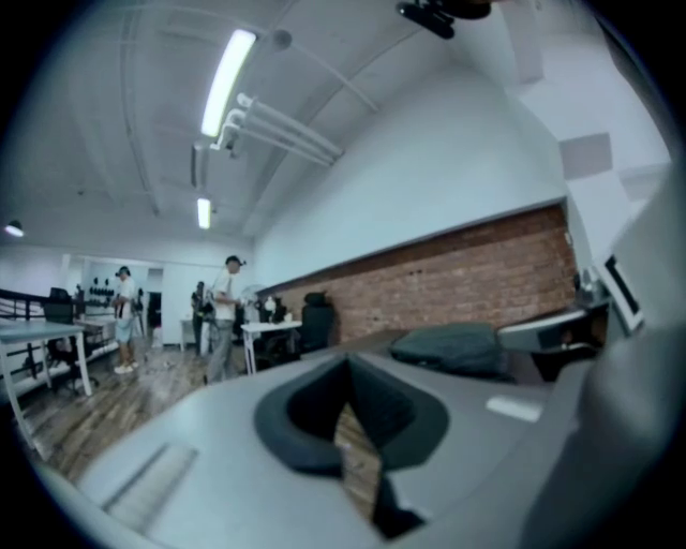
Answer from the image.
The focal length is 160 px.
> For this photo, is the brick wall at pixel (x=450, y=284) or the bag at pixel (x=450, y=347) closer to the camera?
the bag
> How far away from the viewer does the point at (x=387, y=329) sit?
127.8 cm
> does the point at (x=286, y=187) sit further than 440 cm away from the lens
nope
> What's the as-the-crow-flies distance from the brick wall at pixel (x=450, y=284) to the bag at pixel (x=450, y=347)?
70.6 cm
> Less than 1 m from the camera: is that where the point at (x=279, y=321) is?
nope
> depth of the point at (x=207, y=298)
153.7 cm
